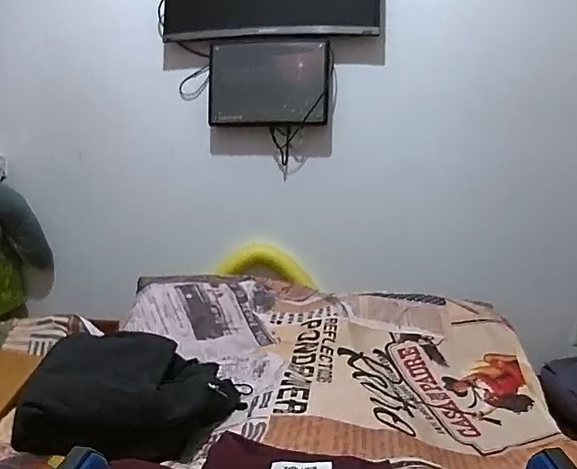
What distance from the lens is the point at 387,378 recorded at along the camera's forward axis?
28.32 inches

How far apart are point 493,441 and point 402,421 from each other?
0.454ft

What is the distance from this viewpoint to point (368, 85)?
156.6cm

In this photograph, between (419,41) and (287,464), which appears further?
(419,41)

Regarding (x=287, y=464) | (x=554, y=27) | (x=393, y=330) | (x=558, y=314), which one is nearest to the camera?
(x=287, y=464)

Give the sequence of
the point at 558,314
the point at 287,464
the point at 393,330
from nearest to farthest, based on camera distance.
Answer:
the point at 287,464
the point at 393,330
the point at 558,314

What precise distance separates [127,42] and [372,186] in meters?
1.03

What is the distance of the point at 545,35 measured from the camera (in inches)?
57.19

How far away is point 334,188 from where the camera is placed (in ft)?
5.39

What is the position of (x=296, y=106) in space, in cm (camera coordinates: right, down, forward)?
(2.2, -41.4, 153.3)

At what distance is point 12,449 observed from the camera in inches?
19.60

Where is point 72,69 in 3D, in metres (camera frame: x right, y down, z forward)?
(-0.822, -0.660, 1.671)

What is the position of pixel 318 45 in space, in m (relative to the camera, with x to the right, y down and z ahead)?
(0.089, -0.617, 1.491)

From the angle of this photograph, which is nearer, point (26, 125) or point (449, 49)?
point (449, 49)

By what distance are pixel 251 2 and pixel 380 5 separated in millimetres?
418

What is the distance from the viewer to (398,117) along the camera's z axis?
1573 mm

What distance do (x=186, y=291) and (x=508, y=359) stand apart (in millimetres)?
620

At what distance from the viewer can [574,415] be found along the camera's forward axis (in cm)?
132.7

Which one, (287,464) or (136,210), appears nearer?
(287,464)

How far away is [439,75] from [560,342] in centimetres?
109.3

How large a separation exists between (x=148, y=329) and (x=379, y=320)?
1.370 ft

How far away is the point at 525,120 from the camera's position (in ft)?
4.97

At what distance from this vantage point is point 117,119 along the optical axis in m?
1.68
